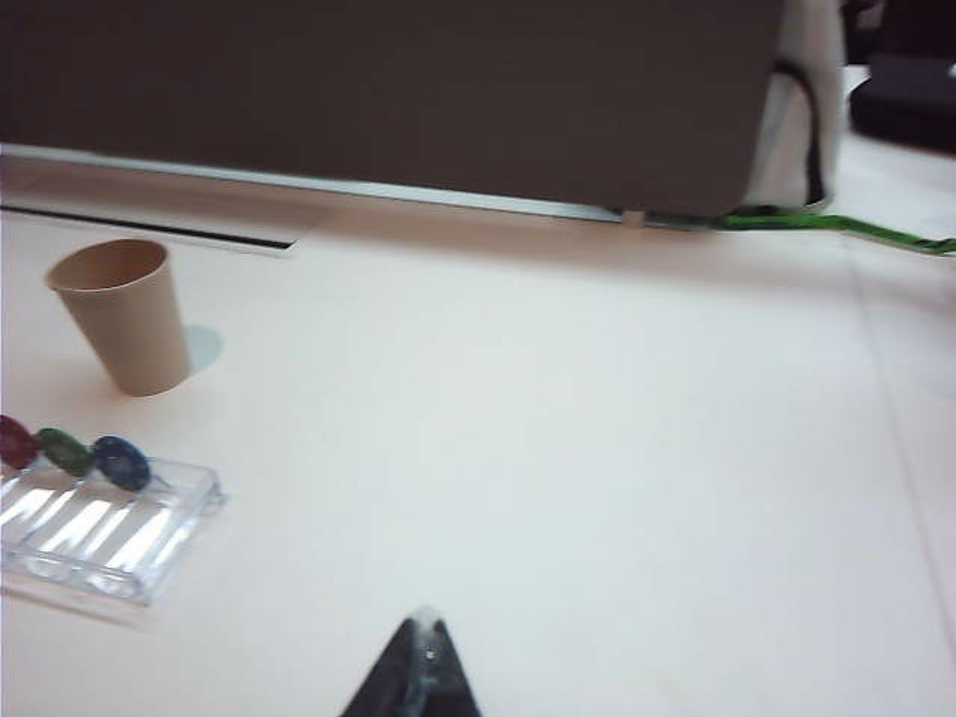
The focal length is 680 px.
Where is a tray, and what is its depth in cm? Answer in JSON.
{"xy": [103, 526], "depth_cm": 39.4}
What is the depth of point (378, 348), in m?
0.529
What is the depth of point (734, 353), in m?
0.515
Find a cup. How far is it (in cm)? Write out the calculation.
Position in the image: (124, 314)
Opposite edges: (92, 245), (183, 380)
Size in pixels = √((183 − 92)² + (380 − 245)²) = 163 px
Physical size ≈ 11.1 cm
Depth = focal length × physical size / size in pixels = 680 × 11.1 / 163 = 46.3 cm
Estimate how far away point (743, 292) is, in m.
0.586
